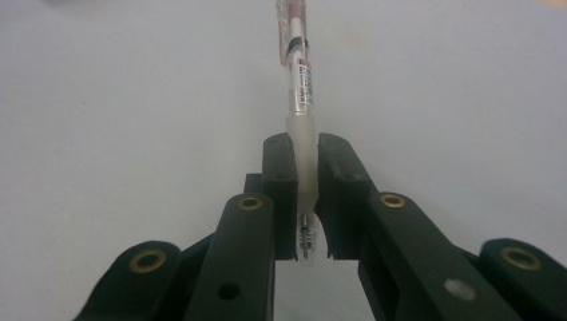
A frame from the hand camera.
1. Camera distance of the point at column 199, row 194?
The depth is 159 mm.
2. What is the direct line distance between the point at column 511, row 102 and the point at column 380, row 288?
Approximately 191 mm.
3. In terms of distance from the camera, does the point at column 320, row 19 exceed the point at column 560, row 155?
yes
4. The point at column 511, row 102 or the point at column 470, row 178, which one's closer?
The point at column 470, row 178.
